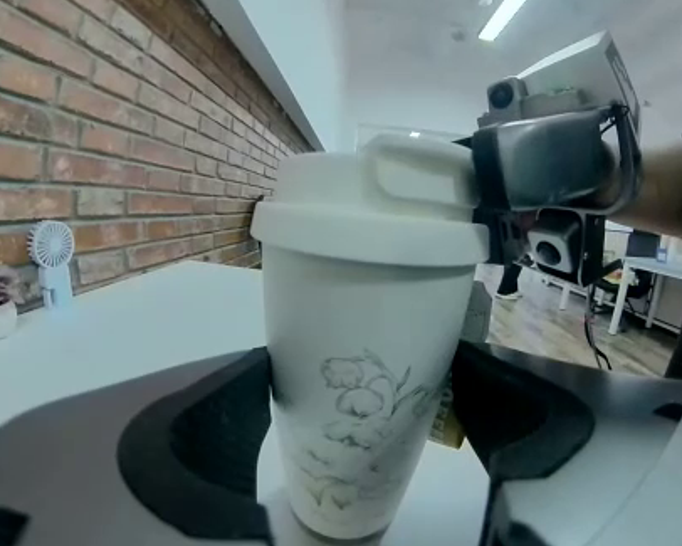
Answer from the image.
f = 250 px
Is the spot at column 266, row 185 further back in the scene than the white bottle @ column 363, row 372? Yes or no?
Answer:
yes
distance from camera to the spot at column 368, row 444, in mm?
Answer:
78 mm
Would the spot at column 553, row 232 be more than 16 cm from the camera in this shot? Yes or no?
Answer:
no
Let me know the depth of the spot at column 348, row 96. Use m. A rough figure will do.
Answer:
2.81 m
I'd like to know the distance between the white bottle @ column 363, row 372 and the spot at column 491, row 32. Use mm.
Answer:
3075 mm
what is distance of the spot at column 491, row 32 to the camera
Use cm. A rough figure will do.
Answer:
152 cm
